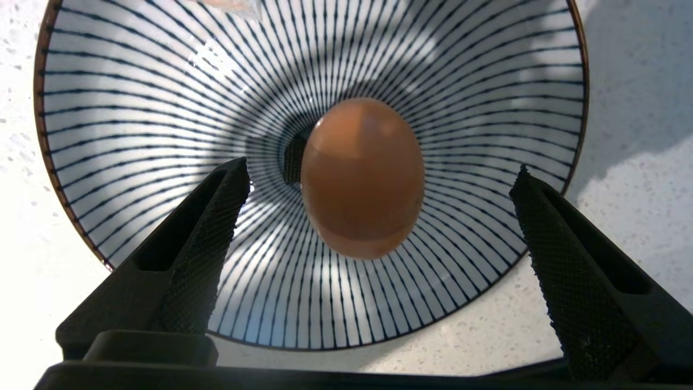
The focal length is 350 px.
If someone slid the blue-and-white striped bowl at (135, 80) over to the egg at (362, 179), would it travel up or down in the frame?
down
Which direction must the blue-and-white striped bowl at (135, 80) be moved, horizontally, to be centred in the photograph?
right
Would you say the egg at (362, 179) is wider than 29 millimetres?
yes
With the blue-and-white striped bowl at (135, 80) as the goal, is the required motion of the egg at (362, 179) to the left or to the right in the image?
left
